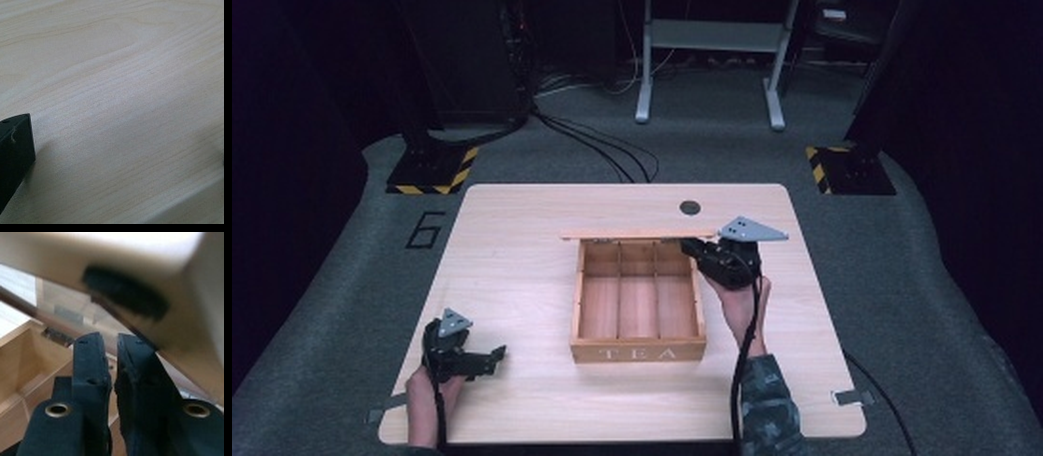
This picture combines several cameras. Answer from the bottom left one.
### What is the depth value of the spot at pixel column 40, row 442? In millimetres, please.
approximately 60 millimetres

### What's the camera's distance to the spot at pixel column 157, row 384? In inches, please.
approximately 3.1 inches

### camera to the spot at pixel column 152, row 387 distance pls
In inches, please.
approximately 3.0 inches

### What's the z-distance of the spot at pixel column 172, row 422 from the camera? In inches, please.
approximately 2.9 inches

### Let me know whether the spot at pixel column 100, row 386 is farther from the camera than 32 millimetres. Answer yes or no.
yes

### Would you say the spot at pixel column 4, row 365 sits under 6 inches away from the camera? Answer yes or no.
no

